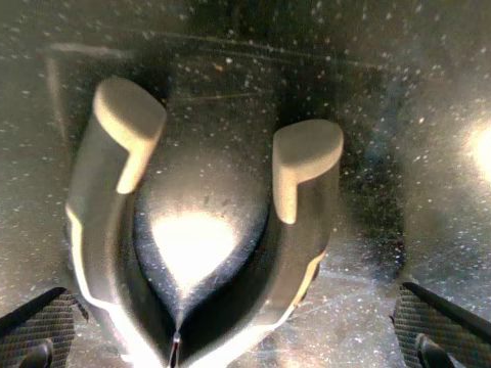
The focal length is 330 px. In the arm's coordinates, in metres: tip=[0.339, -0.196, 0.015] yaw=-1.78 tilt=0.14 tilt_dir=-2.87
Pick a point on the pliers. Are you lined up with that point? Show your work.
Pliers: at (249, 307)
Spot straight below the gripper: (225, 307)
Offset right in the picture ≈ 0.007 m
Offset up in the picture ≈ 0.008 m
Picture right, in the arm's axes = (cos(yaw), sin(yaw)) = (cos(-1.78), sin(-1.78)) = (-0.208, -0.978)
Picture up, in the arm's axes = (-sin(yaw), cos(yaw)) = (0.978, -0.208)
Move = offset right × picture right + offset up × picture up = 0.007 × (-0.208, -0.978) + 0.008 × (0.978, -0.208) = (0.006, -0.009) m
Target = tip + move = (0.339, -0.196) + (0.006, -0.009) = (0.345, -0.205) m
Distance to move = √(0.006² + (-0.009)²) = 0.011 m
Lined up (within 0.02 m)? 0.011 < 0.02, so yes
